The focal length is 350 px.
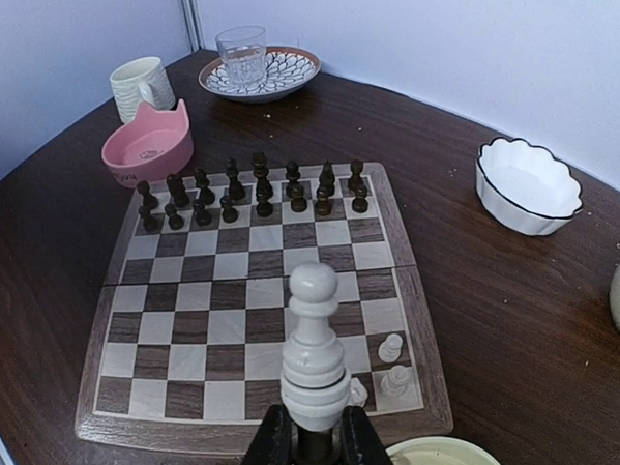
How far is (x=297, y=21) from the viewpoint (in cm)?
58.5

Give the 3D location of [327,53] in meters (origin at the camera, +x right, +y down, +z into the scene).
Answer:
(0.033, -0.336, 0.601)

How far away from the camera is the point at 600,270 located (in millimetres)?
307

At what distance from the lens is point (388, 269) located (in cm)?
29.4

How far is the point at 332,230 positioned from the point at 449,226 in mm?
132

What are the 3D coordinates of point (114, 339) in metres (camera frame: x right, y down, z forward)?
(-0.164, 0.089, 0.254)

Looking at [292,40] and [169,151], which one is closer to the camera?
[169,151]

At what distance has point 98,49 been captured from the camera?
571 millimetres

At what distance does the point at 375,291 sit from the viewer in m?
0.281

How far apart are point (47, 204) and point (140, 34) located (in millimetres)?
463

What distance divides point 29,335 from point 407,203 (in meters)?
0.439

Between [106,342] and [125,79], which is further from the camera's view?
[125,79]

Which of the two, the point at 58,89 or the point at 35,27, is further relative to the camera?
the point at 58,89

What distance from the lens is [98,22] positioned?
539 mm

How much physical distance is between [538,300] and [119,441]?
1.271ft

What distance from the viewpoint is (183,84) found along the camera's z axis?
605 mm

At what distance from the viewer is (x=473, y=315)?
0.946ft

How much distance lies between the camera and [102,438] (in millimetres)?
201

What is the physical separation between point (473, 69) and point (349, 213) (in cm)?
34.4

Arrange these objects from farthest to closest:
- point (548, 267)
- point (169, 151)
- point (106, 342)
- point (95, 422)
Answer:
1. point (169, 151)
2. point (548, 267)
3. point (106, 342)
4. point (95, 422)

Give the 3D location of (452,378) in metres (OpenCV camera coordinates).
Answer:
(0.116, 0.118, 0.253)

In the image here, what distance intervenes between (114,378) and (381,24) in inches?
23.56

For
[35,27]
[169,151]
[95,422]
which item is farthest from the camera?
[35,27]
